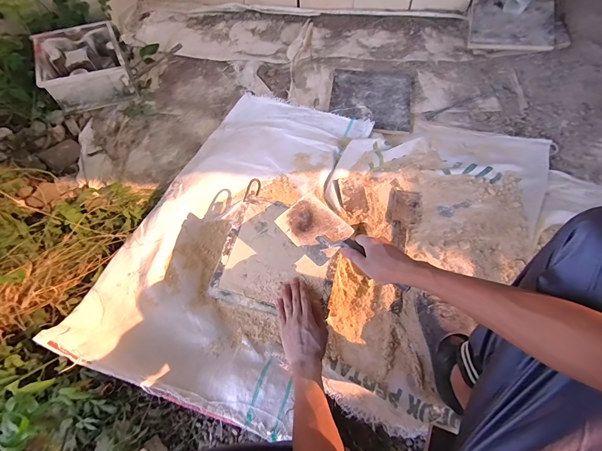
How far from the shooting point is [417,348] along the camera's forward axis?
0.672 metres

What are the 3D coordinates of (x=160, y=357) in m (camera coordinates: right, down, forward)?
(-0.298, 0.280, 0.641)

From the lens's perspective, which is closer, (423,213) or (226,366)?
(226,366)

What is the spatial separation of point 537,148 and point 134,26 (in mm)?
1363

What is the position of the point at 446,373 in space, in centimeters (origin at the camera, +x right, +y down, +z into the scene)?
(28.5, 29.1, 59.3)

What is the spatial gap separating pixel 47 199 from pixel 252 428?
0.773 meters

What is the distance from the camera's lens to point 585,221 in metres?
0.353

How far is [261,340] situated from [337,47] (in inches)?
38.74

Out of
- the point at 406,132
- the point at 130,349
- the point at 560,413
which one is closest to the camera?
the point at 560,413

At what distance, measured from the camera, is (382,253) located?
0.481m

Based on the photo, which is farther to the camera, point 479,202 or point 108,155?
point 108,155

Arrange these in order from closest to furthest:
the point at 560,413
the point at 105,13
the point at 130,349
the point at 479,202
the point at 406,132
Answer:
the point at 560,413 → the point at 130,349 → the point at 479,202 → the point at 406,132 → the point at 105,13

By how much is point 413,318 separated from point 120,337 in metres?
0.642

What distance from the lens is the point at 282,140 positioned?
2.846ft

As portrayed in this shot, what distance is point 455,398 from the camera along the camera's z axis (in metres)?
0.579

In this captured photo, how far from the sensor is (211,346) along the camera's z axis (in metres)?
0.673

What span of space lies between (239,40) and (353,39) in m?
0.400

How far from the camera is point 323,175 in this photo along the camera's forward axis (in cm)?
82.5

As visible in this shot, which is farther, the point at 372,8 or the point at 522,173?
the point at 372,8

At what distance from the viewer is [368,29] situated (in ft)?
3.539

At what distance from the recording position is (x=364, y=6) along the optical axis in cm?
105.9

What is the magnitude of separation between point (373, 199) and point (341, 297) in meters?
0.277

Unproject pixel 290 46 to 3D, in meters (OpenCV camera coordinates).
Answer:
(-0.036, -0.619, 1.044)
